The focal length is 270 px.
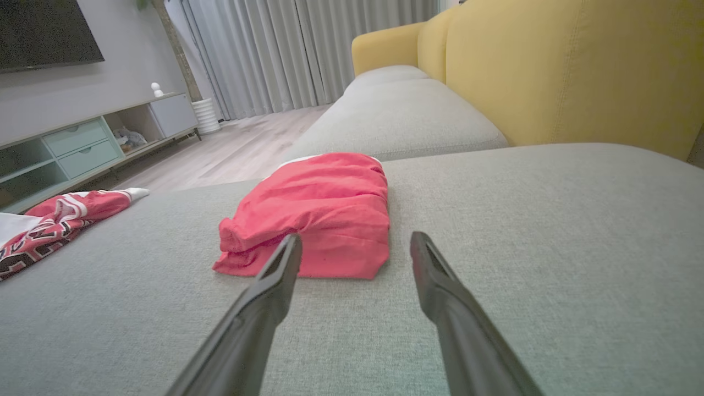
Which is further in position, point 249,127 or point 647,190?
point 249,127

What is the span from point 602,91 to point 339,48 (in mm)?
3401

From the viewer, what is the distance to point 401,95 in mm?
1007

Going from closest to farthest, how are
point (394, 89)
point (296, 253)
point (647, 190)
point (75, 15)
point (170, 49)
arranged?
point (296, 253), point (647, 190), point (394, 89), point (75, 15), point (170, 49)

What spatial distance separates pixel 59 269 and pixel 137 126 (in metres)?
2.763

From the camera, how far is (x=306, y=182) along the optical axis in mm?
278

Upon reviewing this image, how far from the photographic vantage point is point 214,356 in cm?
6.2

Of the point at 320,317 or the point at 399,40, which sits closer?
the point at 320,317

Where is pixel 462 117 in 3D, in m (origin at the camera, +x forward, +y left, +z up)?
(0.684, -0.280, 0.260)

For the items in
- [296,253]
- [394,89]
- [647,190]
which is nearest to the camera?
[296,253]

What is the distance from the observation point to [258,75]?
3.480 metres

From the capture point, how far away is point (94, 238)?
376 millimetres

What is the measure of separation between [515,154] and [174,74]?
3.765 meters

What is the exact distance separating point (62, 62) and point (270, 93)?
208.9cm

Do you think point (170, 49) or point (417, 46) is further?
point (170, 49)

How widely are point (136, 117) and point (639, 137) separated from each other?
3189 mm

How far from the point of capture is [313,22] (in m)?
3.137

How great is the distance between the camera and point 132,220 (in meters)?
0.404

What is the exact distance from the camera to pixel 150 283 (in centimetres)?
26.0

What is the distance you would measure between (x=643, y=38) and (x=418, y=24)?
8.063 ft

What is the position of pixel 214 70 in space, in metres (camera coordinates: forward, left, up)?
(3.498, 1.804, 1.961)

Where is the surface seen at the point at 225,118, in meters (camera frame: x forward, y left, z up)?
(3.810, 1.800, 1.440)

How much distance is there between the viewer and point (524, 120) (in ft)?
1.982
